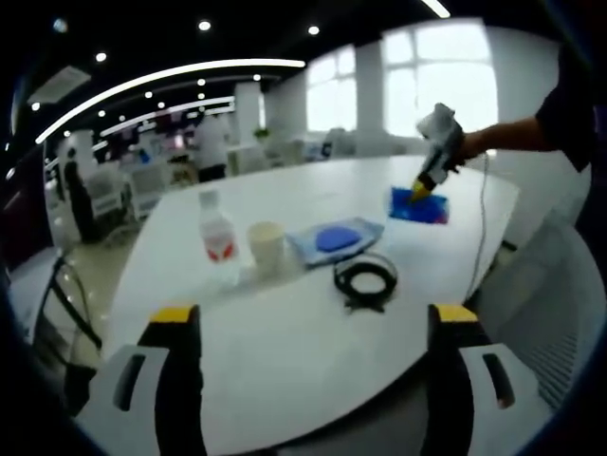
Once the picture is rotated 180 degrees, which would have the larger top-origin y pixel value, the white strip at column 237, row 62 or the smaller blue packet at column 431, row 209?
The white strip
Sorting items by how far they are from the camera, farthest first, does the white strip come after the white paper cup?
No
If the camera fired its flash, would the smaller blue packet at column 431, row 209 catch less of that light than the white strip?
No
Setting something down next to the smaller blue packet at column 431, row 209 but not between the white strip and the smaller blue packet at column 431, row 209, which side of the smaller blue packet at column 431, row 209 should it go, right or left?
Right
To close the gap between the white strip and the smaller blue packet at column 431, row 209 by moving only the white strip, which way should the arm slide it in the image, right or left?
Right
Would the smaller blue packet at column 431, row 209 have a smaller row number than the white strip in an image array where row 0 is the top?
No
